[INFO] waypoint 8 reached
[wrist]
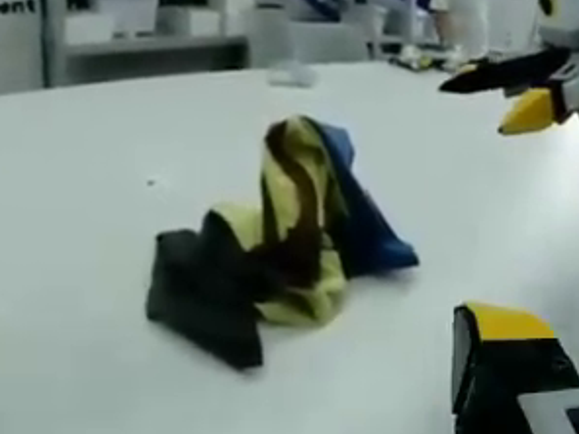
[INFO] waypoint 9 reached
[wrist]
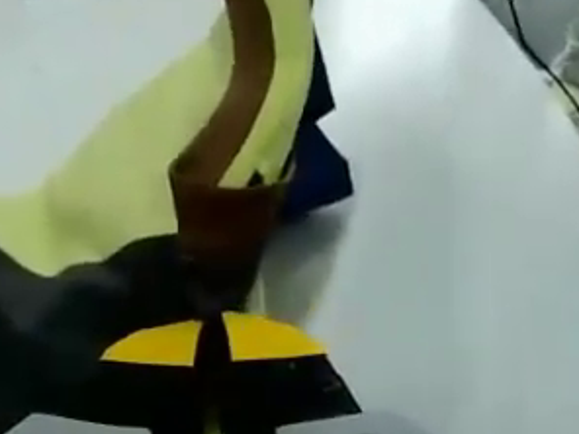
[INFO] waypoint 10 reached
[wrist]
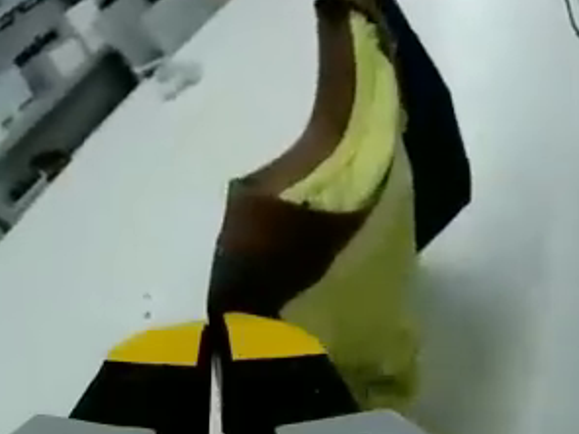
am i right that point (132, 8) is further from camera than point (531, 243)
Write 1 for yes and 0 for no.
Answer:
1
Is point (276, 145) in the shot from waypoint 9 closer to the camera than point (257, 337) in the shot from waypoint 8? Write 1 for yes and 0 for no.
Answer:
1
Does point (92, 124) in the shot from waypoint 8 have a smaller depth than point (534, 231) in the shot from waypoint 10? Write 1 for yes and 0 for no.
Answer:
0
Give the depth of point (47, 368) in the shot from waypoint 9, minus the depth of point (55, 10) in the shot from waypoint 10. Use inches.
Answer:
-86.2
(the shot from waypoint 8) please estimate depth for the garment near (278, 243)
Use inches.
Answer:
13.4
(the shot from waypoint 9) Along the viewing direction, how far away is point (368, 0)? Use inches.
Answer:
29.4
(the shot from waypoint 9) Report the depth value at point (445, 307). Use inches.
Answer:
8.1
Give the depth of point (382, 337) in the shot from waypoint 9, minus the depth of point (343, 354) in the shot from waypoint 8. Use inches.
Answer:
-4.9
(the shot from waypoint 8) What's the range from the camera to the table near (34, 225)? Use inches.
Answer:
15.5
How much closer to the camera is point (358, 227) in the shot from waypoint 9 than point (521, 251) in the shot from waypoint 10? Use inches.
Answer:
5.7
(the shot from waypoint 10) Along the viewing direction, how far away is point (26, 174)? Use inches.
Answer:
87.7
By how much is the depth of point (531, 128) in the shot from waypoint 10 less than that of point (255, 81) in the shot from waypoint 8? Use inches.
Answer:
24.4
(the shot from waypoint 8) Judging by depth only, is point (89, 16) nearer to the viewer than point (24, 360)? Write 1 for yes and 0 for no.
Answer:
0
